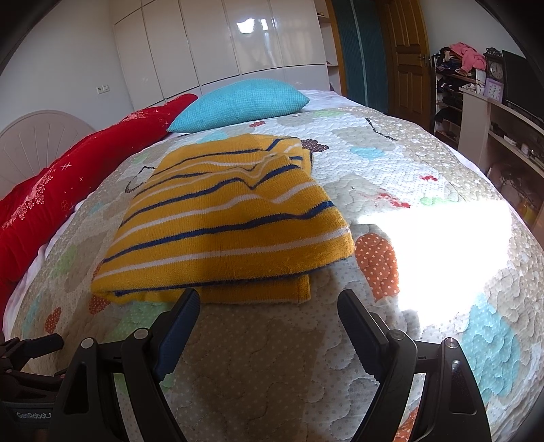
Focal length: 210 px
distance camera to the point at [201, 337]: 5.0 in
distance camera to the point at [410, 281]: 4.9 in
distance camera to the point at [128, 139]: 23.3 in
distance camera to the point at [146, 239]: 5.9 in
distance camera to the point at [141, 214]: 6.6 in
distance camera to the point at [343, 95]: 85.2 in
